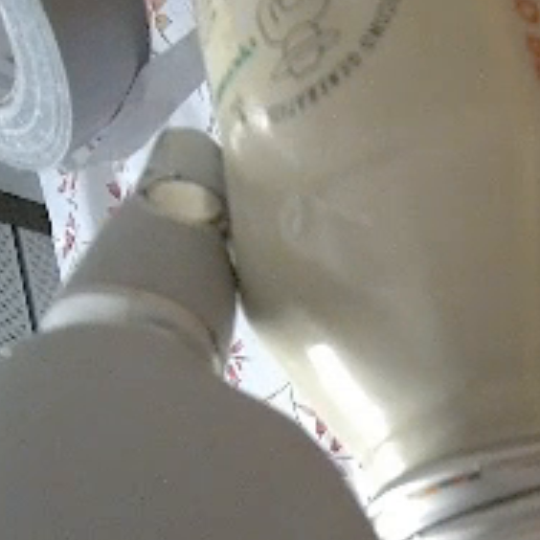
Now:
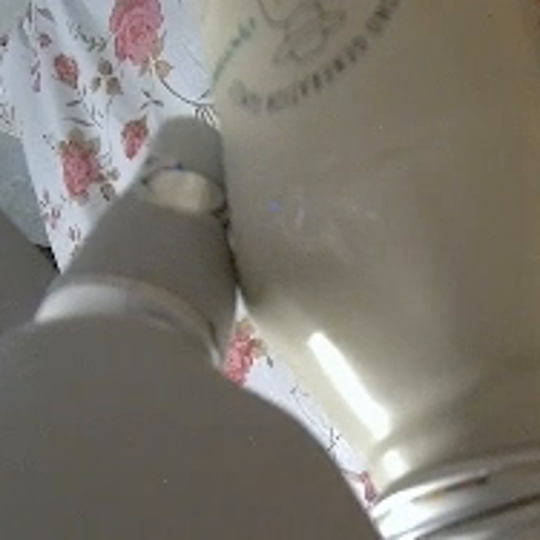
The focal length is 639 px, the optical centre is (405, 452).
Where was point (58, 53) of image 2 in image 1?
hidden
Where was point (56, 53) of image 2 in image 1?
out of view
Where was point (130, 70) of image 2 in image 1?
hidden
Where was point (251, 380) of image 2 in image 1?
hidden
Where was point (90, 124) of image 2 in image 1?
hidden
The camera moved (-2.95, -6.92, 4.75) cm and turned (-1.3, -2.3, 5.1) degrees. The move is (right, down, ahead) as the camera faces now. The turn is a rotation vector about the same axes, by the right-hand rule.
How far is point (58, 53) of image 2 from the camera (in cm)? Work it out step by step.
Match in image 1: hidden, so can't triangulate
Depth ≈ 79.3 cm
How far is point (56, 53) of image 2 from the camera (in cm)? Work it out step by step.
Match in image 1: out of view, so can't triangulate
Depth ≈ 79.5 cm
